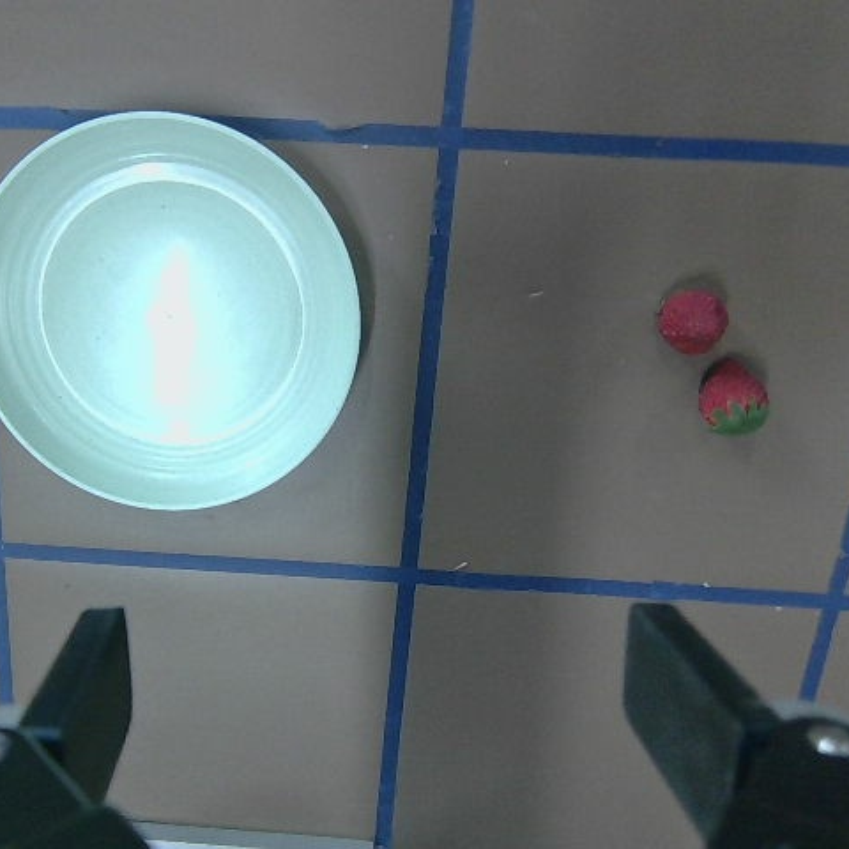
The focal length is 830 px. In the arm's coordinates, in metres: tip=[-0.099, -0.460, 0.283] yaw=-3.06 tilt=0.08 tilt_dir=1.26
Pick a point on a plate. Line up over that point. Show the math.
Plate: at (163, 317)
Where the gripper would land: (367, 342)
Error right in the image ~ -0.106 m
Error up in the image ~ 0.017 m
Image right, in the arm's axes = (cos(yaw), sin(yaw)) = (cos(-3.06), sin(-3.06)) = (-0.997, -0.082)
Image up, in the arm's axes = (-sin(yaw), cos(yaw)) = (0.082, -0.997)
Move = error right * image right + error up * image up = -0.106 * (-0.997, -0.082) + 0.017 * (0.082, -0.997) = (0.107, -0.008) m
New position = tip + move = (-0.099, -0.460) + (0.107, -0.008) = (0.008, -0.468) m
Distance to move = sqrt(0.107**2 + (-0.008)**2) = 0.107 m
Lined up already (within 0.02 m)? 0.107 >= 0.02, so no
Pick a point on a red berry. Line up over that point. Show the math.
Red berry: at (694, 319)
Where the gripper would land: (367, 342)
Error right in the image ~ 0.157 m
Error up in the image ~ 0.015 m
Image right, in the arm's axes = (cos(yaw), sin(yaw)) = (cos(-3.06), sin(-3.06)) = (-0.997, -0.082)
Image up, in the arm's axes = (-sin(yaw), cos(yaw)) = (0.082, -0.997)
Move = error right * image right + error up * image up = 0.157 * (-0.997, -0.082) + 0.015 * (0.082, -0.997) = (-0.155, -0.028) m
New position = tip + move = (-0.099, -0.460) + (-0.155, -0.028) = (-0.254, -0.488) m
Distance to move = sqrt((-0.155)**2 + (-0.028)**2) = 0.158 m
Lined up already (within 0.02 m)? 0.158 >= 0.02, so no
